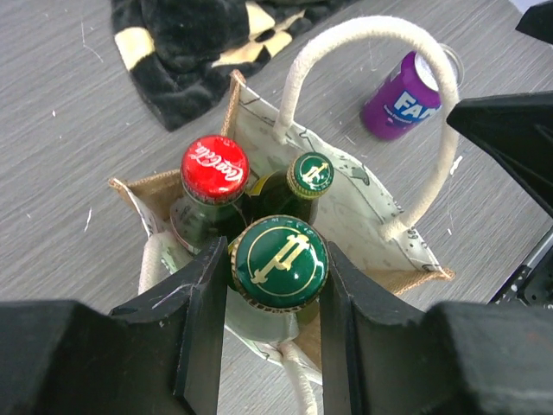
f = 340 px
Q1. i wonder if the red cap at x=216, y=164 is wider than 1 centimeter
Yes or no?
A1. Yes.

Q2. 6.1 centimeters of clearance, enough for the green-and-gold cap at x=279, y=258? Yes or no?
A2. Yes.

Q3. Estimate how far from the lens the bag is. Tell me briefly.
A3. The camera is separated from the bag by 29.2 centimeters.

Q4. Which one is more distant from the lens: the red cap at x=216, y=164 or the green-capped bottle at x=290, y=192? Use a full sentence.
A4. As for the red cap at x=216, y=164 and the green-capped bottle at x=290, y=192, the farther away is the green-capped bottle.

